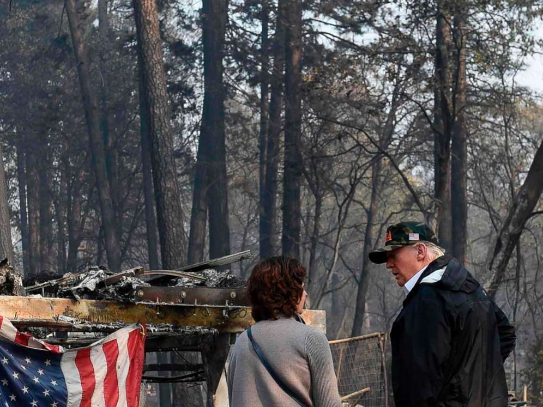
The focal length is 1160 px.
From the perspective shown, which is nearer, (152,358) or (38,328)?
(38,328)

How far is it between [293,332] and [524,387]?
19.9m

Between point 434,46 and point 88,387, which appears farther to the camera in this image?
point 434,46

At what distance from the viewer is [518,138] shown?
3149 cm

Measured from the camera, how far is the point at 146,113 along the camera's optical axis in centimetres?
2429

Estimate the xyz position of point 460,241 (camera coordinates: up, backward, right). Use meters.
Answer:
(-0.90, -27.65, 4.44)

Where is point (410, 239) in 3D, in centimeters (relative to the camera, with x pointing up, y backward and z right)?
(-17, -547, 65)

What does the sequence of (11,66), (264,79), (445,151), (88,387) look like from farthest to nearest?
(11,66) > (264,79) > (445,151) > (88,387)

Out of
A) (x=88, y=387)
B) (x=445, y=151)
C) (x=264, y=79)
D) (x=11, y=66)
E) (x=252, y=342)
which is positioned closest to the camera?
(x=252, y=342)

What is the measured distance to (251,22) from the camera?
34.3m

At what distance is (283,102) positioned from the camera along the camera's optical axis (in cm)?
3194

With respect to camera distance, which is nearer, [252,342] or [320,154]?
[252,342]

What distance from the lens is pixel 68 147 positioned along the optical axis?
3796 cm

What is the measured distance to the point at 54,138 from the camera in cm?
3837

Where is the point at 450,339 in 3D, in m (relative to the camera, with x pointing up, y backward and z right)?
(-0.60, -5.16, 0.79)

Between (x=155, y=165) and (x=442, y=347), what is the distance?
1889 centimetres

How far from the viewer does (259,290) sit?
524cm

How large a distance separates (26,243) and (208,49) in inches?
484

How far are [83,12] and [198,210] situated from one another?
816cm

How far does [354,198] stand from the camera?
159 ft

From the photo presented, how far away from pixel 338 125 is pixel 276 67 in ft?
8.57

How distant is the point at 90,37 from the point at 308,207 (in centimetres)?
923

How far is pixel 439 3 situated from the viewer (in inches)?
920
